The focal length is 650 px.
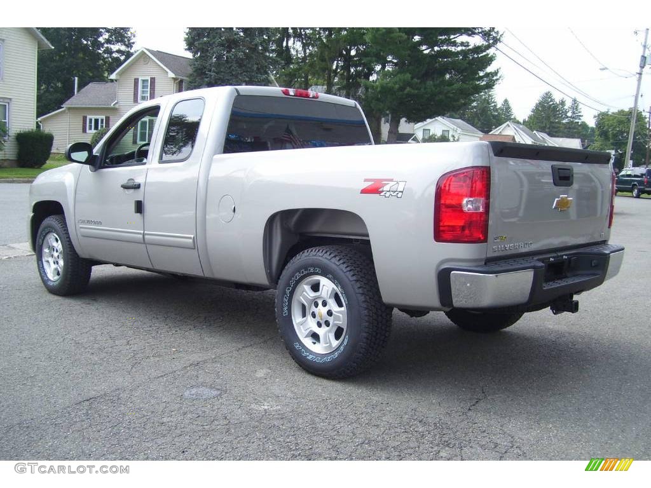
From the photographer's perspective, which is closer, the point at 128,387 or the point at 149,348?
the point at 128,387

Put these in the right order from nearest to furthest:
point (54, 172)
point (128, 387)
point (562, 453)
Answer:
point (562, 453), point (128, 387), point (54, 172)

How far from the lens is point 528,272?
12.2 ft

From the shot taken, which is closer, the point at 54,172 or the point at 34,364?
the point at 34,364

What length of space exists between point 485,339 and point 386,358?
1.04m

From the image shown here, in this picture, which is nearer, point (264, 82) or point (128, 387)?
point (128, 387)

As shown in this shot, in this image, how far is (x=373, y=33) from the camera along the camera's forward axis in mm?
30578

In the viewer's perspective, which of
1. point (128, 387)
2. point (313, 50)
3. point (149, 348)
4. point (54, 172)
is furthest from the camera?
point (313, 50)

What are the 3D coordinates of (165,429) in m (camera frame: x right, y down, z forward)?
(-0.84, 0.98, 3.44)

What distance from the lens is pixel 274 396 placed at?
156 inches

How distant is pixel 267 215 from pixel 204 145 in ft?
3.15

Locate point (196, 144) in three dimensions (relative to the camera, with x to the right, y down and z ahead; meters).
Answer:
(-1.02, -0.78, 5.13)

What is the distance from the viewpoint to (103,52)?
70.6 m

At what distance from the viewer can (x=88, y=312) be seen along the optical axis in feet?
19.5

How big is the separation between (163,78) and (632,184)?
2995 centimetres

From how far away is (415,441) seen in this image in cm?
334

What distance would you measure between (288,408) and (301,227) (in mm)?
1405

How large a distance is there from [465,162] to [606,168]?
172 cm

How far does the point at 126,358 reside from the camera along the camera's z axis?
4.64 m

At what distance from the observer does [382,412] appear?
3.72 metres

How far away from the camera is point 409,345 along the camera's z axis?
5.15 m

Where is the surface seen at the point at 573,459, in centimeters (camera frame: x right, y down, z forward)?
(120, 104, 316)

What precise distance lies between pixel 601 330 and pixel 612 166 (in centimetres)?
162
